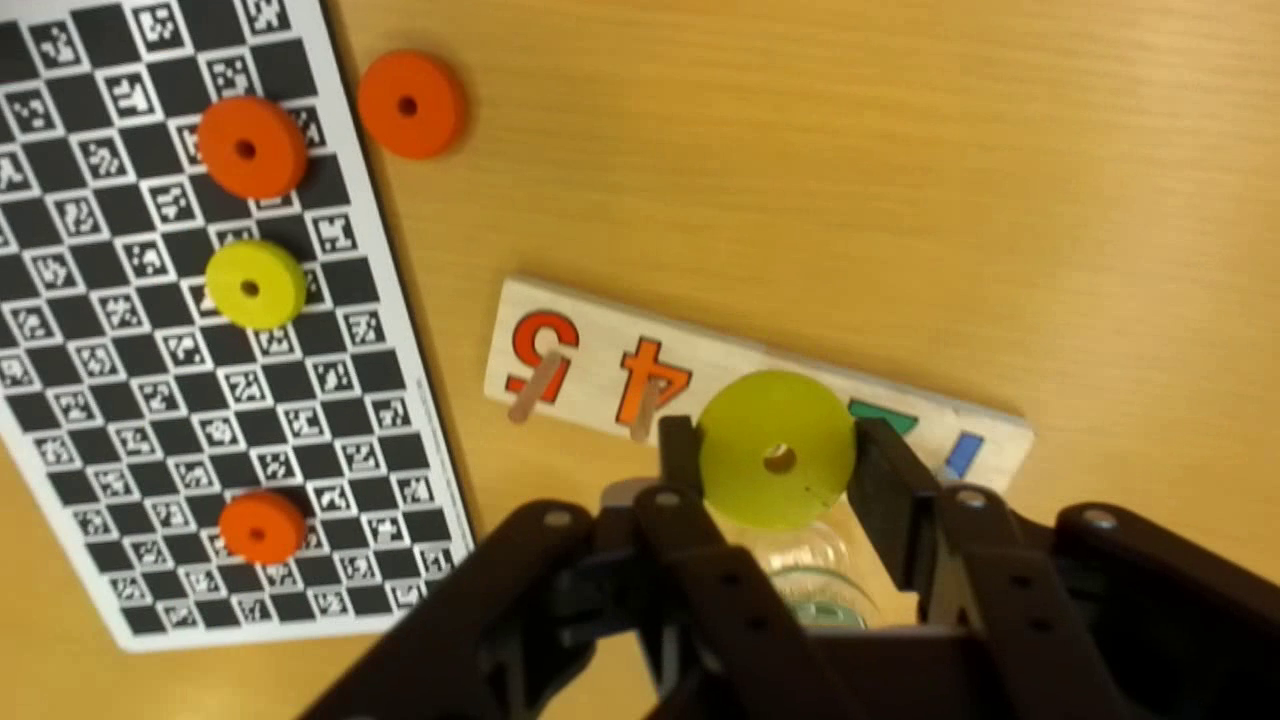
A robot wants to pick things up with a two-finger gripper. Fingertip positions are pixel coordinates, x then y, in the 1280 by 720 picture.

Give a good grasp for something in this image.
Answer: [[391, 19], [445, 183]]

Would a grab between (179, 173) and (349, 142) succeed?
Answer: Yes

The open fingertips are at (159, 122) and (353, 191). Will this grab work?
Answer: Yes

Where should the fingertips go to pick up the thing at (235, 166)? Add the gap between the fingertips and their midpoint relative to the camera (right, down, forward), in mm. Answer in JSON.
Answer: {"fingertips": [[225, 66], [292, 224]], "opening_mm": 58, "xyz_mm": [-141, -80, 270]}

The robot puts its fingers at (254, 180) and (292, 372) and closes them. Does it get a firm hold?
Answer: No

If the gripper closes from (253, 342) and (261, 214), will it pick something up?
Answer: Yes

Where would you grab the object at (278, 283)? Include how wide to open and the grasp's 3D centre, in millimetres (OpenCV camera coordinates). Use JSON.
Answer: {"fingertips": [[213, 217], [307, 340]], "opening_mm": 58, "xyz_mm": [-151, -33, 291]}

